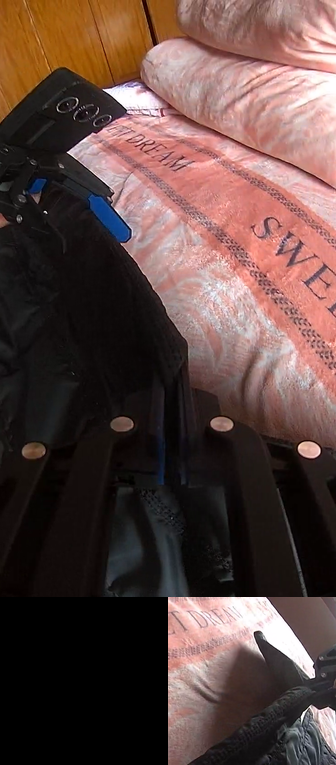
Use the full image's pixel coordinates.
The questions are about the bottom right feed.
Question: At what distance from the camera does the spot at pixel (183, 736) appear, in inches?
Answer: The camera is separated from the spot at pixel (183, 736) by 7.4 in.

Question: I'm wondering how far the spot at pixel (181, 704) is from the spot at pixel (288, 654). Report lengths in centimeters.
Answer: As the crow flies, the spot at pixel (288, 654) to the spot at pixel (181, 704) is 49.6 cm.

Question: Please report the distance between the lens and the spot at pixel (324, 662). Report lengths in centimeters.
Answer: The spot at pixel (324, 662) sits 24.9 cm from the camera.

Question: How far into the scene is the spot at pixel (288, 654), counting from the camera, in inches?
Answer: From the viewpoint of this photo, the spot at pixel (288, 654) is 25.5 in away.

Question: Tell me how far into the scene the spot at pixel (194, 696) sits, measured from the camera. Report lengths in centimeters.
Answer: Relative to the camera, the spot at pixel (194, 696) sits at a depth of 22.9 cm.

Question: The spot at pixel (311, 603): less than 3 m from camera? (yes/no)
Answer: Yes.

